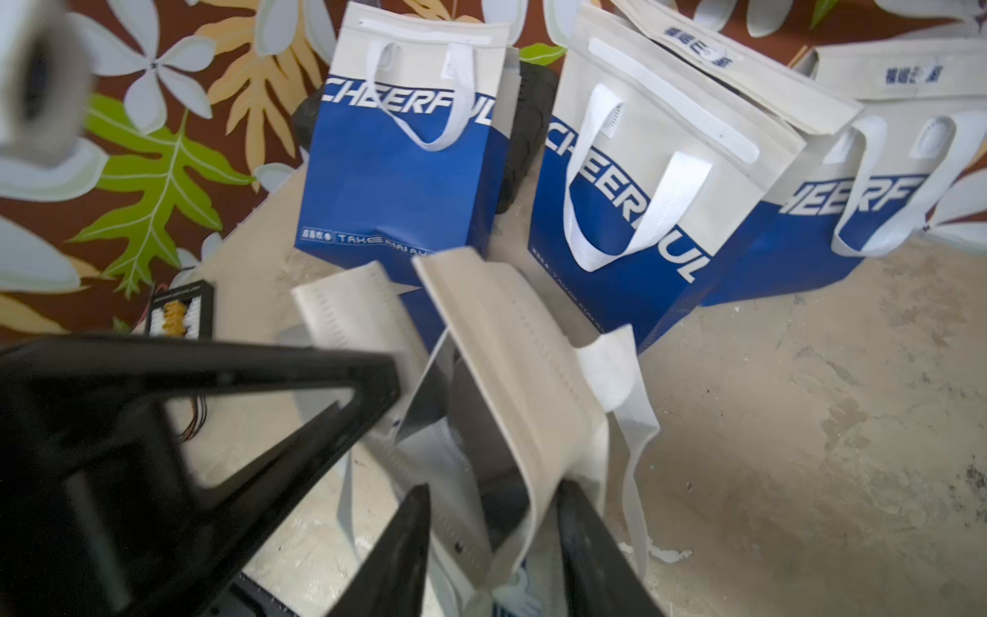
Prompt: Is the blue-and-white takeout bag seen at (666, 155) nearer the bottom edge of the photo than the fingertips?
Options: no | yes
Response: no

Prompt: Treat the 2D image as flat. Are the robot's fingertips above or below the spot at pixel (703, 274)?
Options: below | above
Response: below

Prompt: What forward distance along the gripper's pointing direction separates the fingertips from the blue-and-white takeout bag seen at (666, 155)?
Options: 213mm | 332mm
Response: 213mm

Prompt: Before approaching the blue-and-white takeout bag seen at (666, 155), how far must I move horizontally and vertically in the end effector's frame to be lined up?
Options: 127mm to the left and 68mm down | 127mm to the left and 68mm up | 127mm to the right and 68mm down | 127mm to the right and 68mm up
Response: 127mm to the right and 68mm up

